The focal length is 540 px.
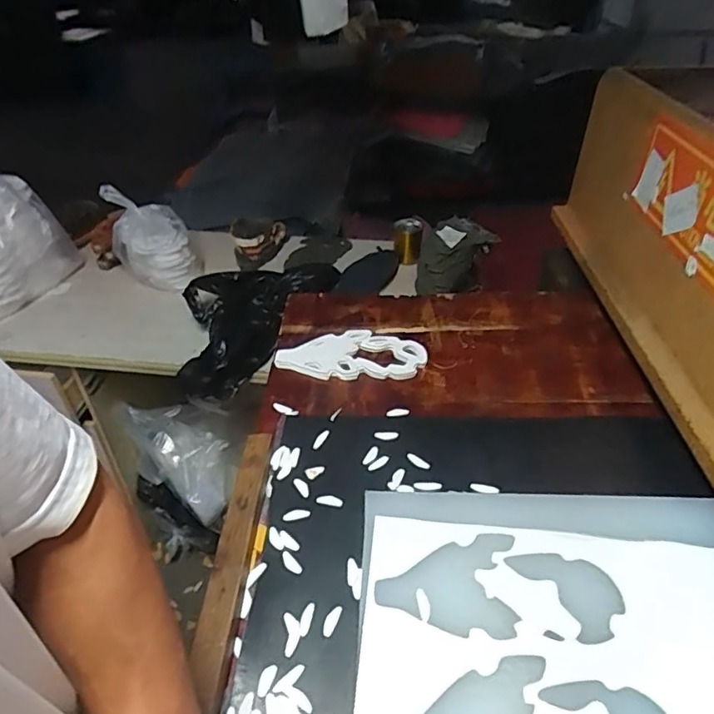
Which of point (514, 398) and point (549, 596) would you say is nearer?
point (549, 596)

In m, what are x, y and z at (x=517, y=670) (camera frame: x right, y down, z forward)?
(0.135, 0.265, 0.454)

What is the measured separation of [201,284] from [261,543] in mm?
678

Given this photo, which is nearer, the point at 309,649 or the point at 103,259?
the point at 309,649

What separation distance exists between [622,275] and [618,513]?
384 millimetres

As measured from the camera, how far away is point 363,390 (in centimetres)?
79.0

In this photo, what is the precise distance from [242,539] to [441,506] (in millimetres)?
216

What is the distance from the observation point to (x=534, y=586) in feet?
1.668

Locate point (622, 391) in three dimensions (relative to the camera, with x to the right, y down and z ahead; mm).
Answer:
(372, 48, 752)

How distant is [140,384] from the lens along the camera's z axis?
1.361 m

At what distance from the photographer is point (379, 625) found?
1.615 ft

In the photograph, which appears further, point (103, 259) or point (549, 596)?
point (103, 259)

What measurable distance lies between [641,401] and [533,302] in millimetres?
257

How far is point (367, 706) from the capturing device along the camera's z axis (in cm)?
45.6

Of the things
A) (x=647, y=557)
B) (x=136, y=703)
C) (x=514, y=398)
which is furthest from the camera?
(x=514, y=398)

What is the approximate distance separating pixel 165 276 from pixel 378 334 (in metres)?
0.624

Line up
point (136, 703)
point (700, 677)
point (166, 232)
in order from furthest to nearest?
point (166, 232) → point (700, 677) → point (136, 703)

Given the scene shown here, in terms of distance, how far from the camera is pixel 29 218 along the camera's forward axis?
46.61 inches

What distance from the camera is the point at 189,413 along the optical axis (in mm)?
1356

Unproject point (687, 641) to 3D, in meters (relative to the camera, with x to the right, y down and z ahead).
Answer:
(0.287, 0.246, 0.466)

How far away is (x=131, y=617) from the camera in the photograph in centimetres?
34.0

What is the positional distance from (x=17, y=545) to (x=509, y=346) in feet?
2.294

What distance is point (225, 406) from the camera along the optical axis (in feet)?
4.445
